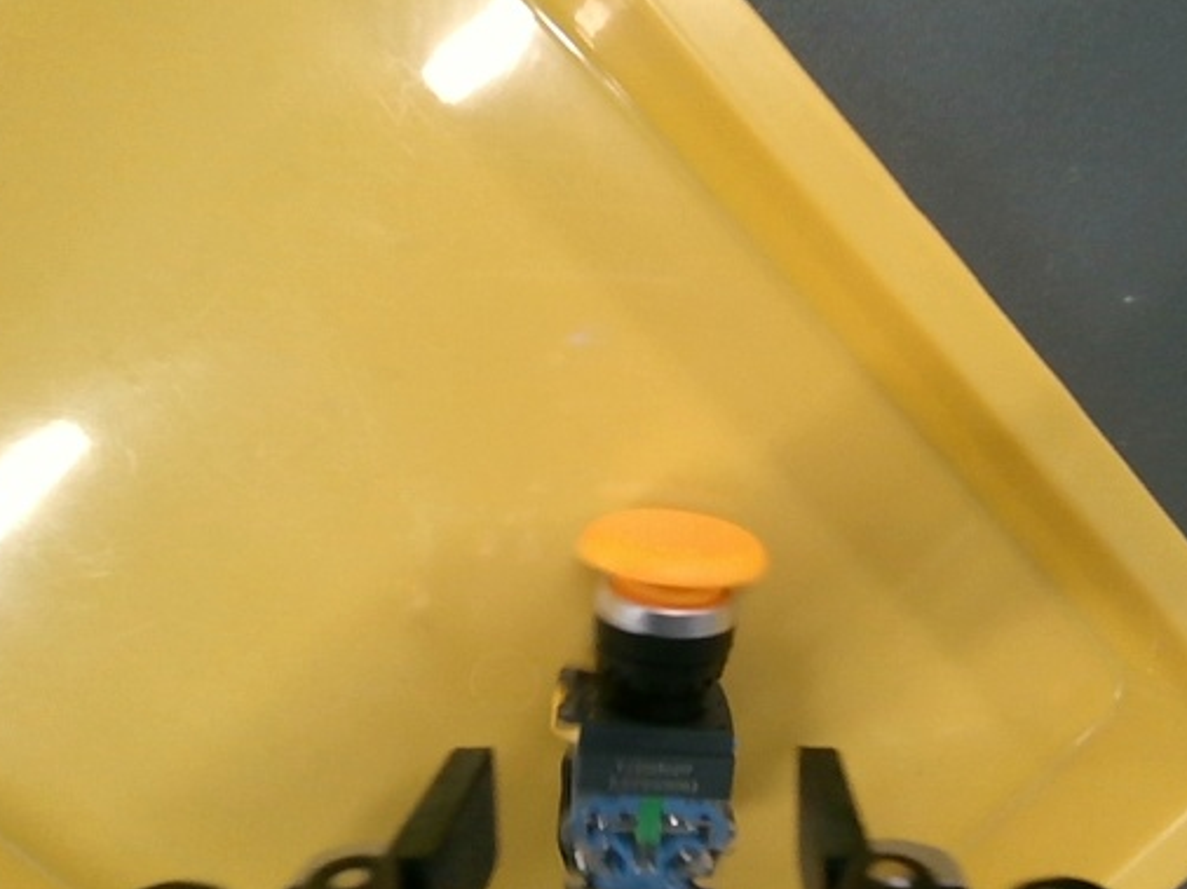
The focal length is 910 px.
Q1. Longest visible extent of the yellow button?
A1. Roughly 3.8 centimetres.

